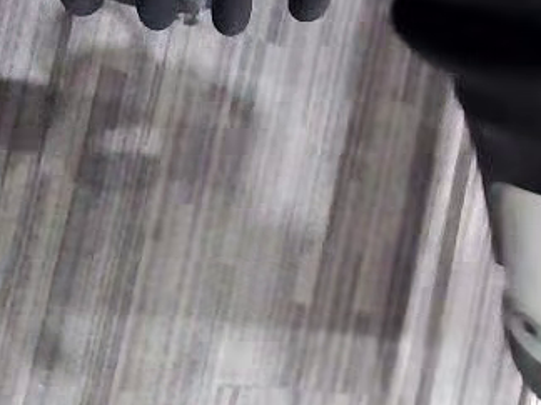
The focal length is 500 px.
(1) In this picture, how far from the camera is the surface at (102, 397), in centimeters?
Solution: 62.6 cm
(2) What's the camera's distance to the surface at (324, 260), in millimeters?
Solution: 725 mm
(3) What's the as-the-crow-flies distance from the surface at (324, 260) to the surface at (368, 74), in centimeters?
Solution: 26.6 cm
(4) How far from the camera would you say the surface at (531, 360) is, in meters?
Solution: 0.144 m
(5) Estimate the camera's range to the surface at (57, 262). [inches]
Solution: 22.8 in
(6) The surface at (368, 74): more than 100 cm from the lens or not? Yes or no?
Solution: no
